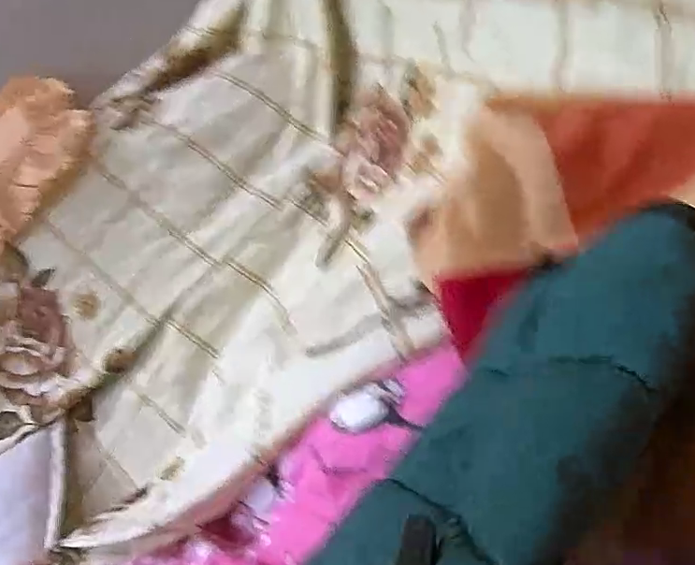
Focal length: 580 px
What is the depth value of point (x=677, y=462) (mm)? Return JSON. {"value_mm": 132}
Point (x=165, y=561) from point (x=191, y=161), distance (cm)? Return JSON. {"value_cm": 55.9}
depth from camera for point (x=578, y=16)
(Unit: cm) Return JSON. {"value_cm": 38.4}
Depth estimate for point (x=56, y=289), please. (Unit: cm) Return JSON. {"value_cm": 75.6}
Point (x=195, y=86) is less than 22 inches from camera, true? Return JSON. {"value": false}
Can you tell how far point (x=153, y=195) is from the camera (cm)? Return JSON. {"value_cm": 77.3}
